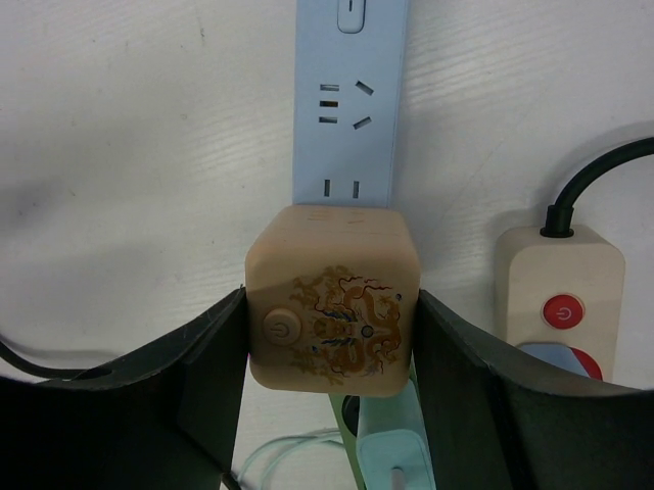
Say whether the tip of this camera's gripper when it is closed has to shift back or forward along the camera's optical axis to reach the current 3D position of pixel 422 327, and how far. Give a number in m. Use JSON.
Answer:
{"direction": "back", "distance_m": 0.022}

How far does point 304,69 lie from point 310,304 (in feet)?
0.336

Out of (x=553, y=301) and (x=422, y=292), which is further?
(x=553, y=301)

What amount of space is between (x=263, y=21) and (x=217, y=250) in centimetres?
12.1

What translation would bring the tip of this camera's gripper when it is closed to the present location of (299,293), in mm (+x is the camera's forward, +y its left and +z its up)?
(-22, 10, 5)

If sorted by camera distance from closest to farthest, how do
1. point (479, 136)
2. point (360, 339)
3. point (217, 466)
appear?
point (217, 466) → point (360, 339) → point (479, 136)

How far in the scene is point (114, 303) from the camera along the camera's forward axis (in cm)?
25.6

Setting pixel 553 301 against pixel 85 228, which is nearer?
pixel 553 301

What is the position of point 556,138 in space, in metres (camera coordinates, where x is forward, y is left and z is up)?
(0.180, -0.100, 0.051)

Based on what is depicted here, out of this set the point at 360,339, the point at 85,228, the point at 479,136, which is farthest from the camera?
the point at 85,228

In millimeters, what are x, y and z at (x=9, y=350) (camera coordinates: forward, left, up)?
(277, 227, -69)

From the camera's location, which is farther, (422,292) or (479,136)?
(479,136)

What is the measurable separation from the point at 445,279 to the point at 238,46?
0.512 ft

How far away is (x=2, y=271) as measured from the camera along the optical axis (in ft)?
0.875

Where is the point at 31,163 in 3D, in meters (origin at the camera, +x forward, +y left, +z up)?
(0.238, 0.182, 0.053)

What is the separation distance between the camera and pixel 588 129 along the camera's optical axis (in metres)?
0.177

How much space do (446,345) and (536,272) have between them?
92 millimetres

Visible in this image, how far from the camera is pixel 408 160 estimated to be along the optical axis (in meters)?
0.196

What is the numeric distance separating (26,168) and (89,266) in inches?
2.69

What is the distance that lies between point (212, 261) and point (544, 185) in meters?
0.179

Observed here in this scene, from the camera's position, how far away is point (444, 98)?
185 mm

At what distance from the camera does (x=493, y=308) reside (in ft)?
0.687

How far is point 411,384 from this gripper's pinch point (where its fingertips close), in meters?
0.074

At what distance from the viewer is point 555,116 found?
0.584 feet

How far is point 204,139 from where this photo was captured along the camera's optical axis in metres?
0.213

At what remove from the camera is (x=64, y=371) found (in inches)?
10.32

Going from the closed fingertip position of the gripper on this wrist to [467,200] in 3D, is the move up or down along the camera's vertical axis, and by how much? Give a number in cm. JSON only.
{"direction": "up", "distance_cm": 4.3}
